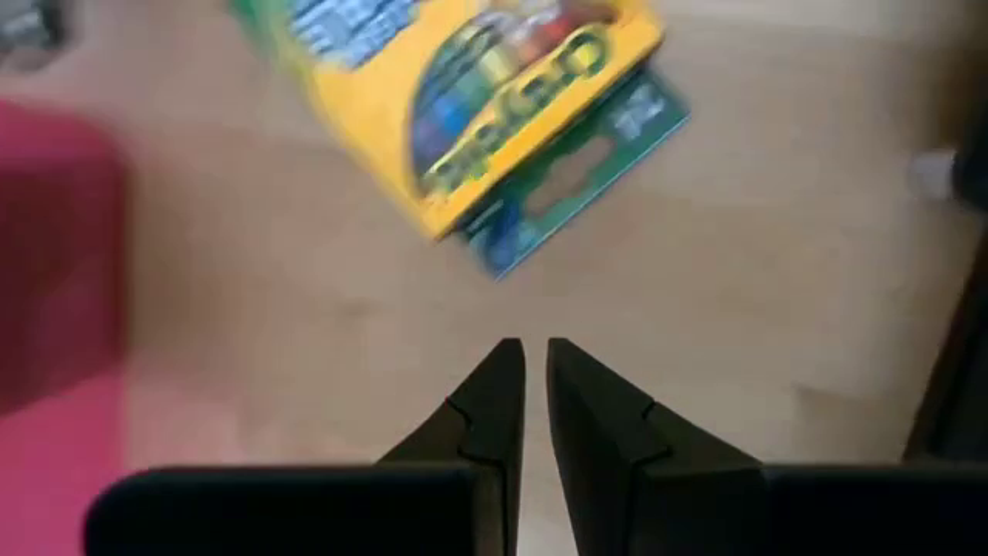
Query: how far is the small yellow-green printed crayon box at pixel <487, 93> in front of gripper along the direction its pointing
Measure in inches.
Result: About 1.1in along the axis.
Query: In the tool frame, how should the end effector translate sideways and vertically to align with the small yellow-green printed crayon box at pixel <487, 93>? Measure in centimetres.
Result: The sideways and vertical offset from the gripper's axis to the small yellow-green printed crayon box at pixel <487, 93> is 1.2cm left and 5.4cm up.
